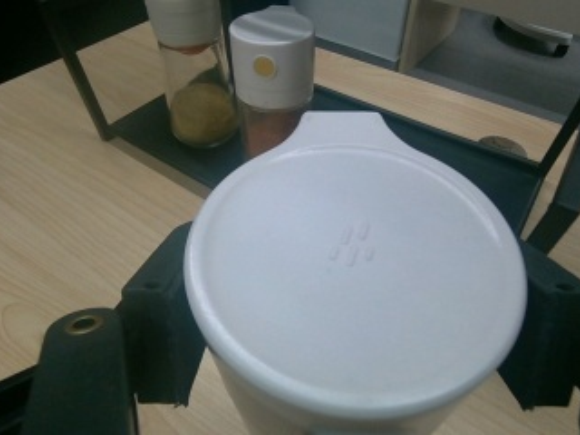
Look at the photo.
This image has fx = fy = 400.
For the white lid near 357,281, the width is 5.8 cm.
